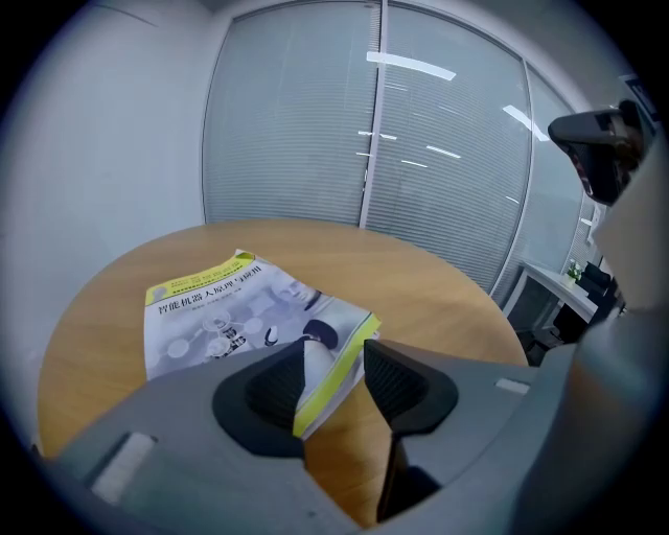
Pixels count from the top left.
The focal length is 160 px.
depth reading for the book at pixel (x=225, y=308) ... 16.2 cm.
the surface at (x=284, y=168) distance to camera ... 77.9 cm.
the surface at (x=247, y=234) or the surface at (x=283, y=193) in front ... The surface at (x=247, y=234).
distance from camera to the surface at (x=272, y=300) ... 19.0 cm.
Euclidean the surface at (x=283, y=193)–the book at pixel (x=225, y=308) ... 83.6 cm.
